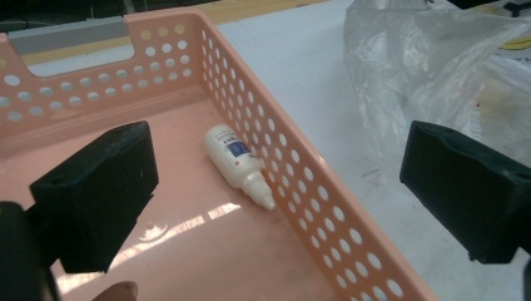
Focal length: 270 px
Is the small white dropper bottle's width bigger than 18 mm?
yes
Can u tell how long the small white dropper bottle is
around 80 mm
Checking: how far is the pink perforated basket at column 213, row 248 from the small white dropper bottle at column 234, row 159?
around 68 mm
